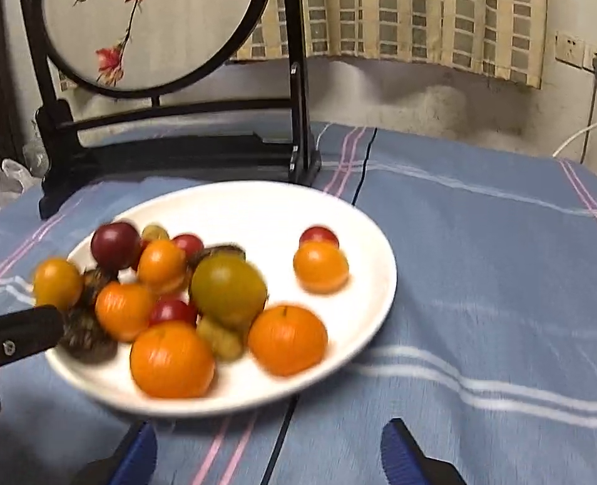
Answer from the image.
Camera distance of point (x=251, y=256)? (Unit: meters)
The depth is 0.316 meters.

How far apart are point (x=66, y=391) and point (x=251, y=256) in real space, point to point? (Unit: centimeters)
Best guess: 17.8 centimeters.

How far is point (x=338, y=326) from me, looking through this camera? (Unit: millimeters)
Approximately 240 millimeters.

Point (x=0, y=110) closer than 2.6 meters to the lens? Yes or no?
yes

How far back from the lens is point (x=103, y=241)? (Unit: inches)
That's 9.8 inches.

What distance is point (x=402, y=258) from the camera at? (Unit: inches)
12.6 inches from the camera.

